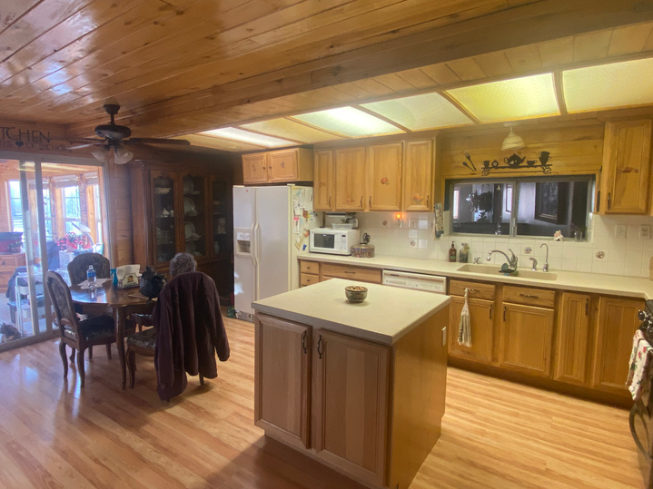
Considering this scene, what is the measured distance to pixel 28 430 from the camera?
2.43m

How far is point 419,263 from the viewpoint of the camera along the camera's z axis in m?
4.06

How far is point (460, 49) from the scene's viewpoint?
1738mm

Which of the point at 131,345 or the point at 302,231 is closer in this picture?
the point at 131,345

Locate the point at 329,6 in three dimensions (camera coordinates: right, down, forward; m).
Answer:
(0.00, -0.96, 1.52)

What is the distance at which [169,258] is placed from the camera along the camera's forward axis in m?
5.00

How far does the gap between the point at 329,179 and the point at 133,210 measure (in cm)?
253

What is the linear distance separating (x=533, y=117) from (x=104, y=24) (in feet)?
10.3

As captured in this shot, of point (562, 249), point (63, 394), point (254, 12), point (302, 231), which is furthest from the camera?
point (302, 231)

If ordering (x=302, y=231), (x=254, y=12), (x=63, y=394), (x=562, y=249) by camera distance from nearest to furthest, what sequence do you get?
(x=254, y=12) < (x=63, y=394) < (x=562, y=249) < (x=302, y=231)

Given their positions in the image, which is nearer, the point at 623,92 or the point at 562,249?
the point at 623,92

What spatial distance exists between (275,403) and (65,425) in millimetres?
1515

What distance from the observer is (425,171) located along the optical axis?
13.1ft

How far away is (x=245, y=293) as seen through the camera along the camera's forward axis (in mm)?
4940

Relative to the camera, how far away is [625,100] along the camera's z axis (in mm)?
2767

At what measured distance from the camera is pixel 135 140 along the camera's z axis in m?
2.95

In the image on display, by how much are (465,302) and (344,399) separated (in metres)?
1.87

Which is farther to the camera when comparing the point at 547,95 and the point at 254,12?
the point at 547,95

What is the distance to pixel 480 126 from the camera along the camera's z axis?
12.3ft

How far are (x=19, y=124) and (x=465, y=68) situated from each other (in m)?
4.20

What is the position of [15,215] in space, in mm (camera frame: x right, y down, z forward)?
(-3319, -311, 3755)

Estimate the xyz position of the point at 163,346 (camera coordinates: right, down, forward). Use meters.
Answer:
(-1.20, 0.74, 2.70)

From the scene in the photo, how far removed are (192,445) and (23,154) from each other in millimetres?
3437
